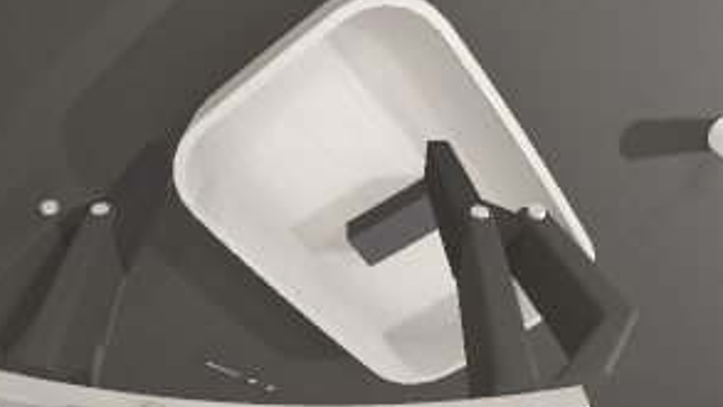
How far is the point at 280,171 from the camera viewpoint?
1.102ft

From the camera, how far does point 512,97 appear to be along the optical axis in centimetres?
32.5

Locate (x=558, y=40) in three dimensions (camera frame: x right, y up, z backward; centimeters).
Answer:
(12.6, 9.8, -30.7)

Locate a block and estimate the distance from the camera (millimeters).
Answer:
(393, 225), 338 millimeters

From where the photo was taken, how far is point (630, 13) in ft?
0.984

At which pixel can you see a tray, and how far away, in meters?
(354, 161), 0.336 meters

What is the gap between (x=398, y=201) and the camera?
1.122 ft

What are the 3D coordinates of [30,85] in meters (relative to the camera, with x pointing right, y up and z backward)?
(-0.217, 0.071, -0.293)

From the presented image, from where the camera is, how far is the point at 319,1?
284 mm

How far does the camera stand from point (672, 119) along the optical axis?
344 mm

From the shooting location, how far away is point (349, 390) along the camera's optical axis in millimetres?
462

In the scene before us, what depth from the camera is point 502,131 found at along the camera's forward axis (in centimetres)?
33.4
